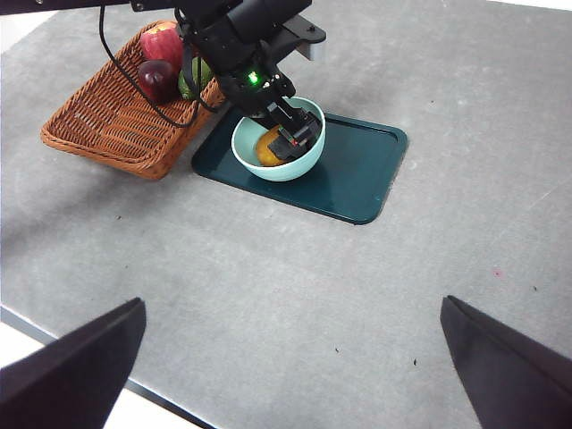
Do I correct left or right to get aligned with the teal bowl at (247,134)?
left
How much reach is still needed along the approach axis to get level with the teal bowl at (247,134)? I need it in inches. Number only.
16.4
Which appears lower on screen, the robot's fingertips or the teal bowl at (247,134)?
the robot's fingertips
